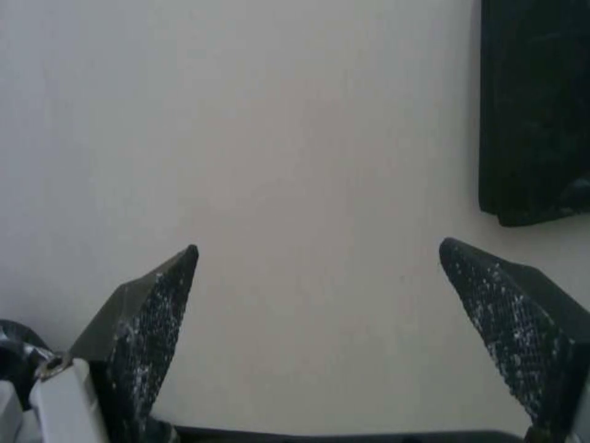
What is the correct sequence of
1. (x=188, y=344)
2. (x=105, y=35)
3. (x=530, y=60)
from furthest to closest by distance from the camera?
(x=188, y=344) > (x=105, y=35) > (x=530, y=60)

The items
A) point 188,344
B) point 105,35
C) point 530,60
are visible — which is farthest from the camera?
point 188,344

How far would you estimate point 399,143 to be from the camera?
44.5cm

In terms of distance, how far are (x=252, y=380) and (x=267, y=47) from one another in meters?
0.481

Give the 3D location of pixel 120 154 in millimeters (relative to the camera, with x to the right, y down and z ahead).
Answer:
(-310, -94, 530)

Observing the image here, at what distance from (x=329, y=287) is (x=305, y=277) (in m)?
0.045

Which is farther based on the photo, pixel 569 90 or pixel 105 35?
pixel 105 35

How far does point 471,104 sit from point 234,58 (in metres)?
0.344

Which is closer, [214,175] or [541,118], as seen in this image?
[541,118]

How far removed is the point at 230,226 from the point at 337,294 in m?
0.210

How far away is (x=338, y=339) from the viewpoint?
22.23 inches

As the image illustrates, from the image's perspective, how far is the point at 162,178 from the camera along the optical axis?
1.731 feet

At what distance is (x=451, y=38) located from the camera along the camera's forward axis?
391 millimetres

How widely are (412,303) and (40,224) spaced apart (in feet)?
2.447

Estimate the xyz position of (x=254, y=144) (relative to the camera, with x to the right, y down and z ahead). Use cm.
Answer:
(-6.4, -9.6, 48.0)

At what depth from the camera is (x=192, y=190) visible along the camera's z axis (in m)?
0.523

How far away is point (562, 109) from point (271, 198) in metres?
0.402

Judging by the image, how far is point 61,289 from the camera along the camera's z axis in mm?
652

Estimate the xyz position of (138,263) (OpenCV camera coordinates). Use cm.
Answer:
(-31.1, 5.8, 59.4)

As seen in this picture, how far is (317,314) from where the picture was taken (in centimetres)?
55.7

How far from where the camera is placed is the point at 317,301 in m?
0.549

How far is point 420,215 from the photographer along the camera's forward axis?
472 mm

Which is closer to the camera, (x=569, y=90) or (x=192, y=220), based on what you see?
(x=569, y=90)
